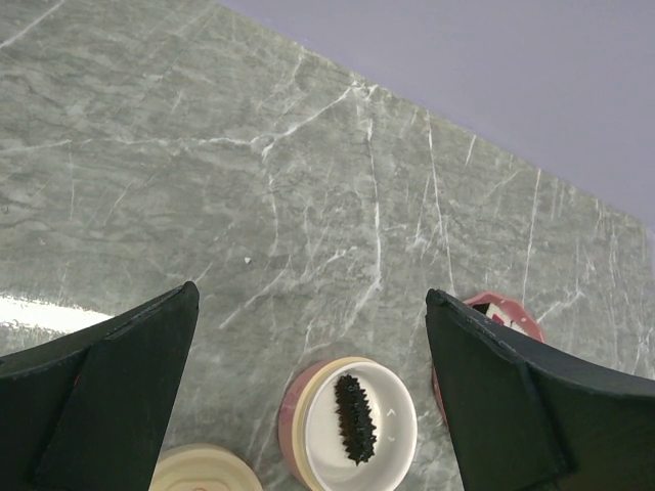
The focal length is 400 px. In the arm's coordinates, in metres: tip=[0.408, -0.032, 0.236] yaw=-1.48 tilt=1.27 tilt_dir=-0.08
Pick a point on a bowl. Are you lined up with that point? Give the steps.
Bowl: at (312, 449)
Going straight down, the gripper lands at: (189, 347)
Error right in the picture ≈ 0.107 m
Error up in the picture ≈ -0.080 m
Picture right, in the arm's axes = (cos(yaw), sin(yaw)) = (cos(-1.48), sin(-1.48)) = (0.091, -0.996)
Picture up, in the arm's axes = (-sin(yaw), cos(yaw)) = (0.996, 0.091)
Move = error right × picture right + error up × picture up = 0.107 × (0.091, -0.996) + (-0.080) × (0.996, 0.091) = (-0.070, -0.114) m
Goal = tip + move = (0.408, -0.032) + (-0.070, -0.114) = (0.338, -0.146) m
Distance to move = √((-0.070)² + (-0.114)²) = 0.134 m
Lined up (within 0.02 m)? 0.134 ≥ 0.02, so no
